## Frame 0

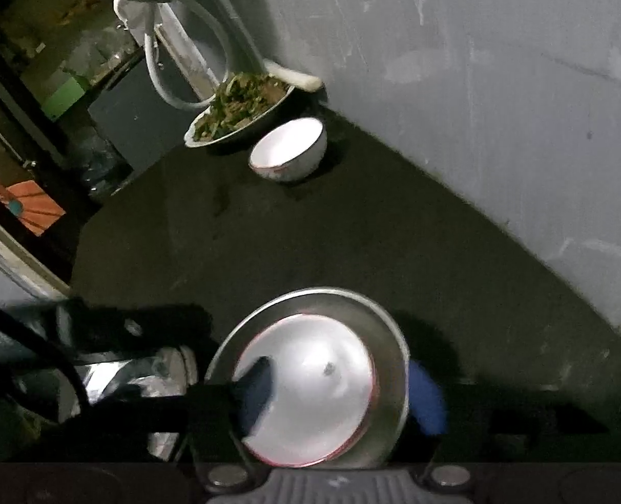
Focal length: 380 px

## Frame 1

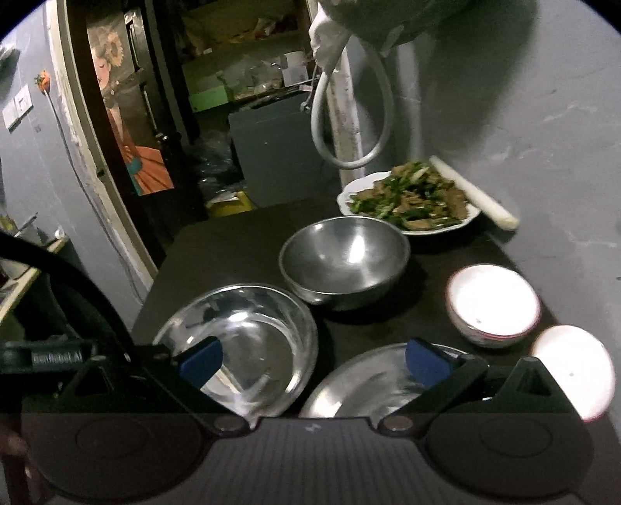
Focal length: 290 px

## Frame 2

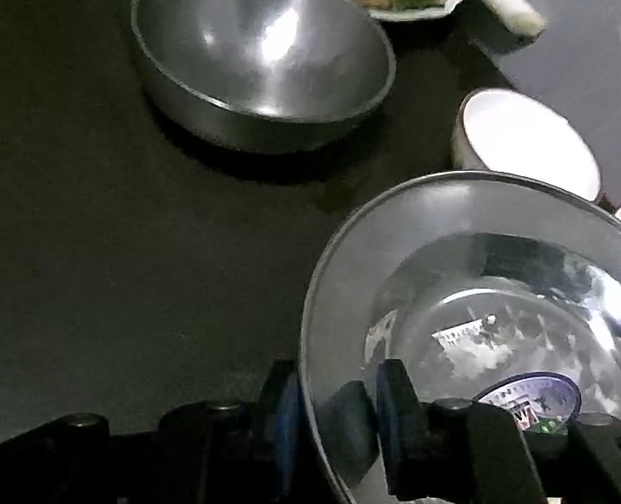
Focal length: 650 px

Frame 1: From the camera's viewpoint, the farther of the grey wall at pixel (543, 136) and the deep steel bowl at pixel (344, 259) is the deep steel bowl.
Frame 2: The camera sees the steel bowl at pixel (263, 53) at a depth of 0.322 m.
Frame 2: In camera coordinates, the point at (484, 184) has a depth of 0.201 m.
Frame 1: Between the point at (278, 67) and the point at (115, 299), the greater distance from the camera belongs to the point at (278, 67).
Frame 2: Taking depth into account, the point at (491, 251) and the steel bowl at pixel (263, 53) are 0.176 m apart.
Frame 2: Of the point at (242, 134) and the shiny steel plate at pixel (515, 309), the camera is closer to the shiny steel plate at pixel (515, 309).
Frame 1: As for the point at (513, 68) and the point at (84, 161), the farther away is the point at (84, 161).
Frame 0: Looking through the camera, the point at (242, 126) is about 0.494 m away.
